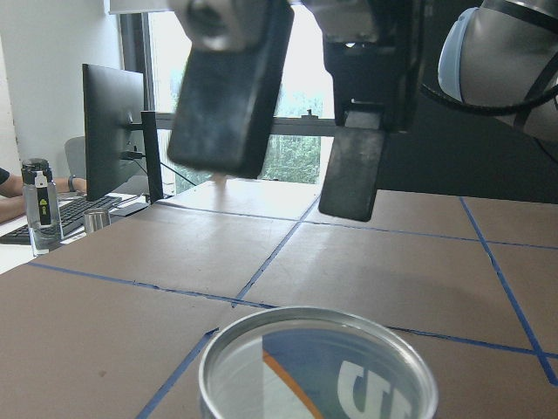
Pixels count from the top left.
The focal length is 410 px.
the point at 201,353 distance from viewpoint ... 48.5 centimetres
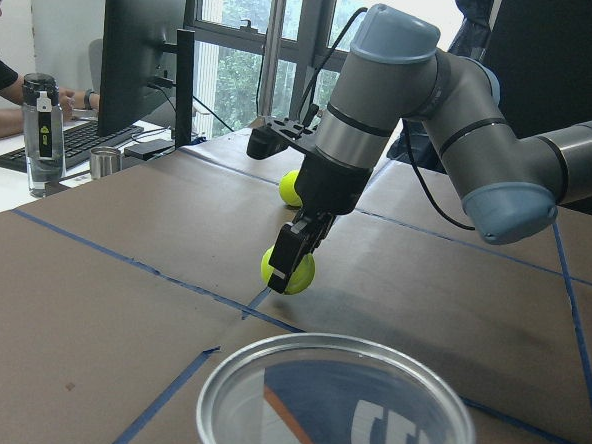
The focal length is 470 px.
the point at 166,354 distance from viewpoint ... 47.6 centimetres
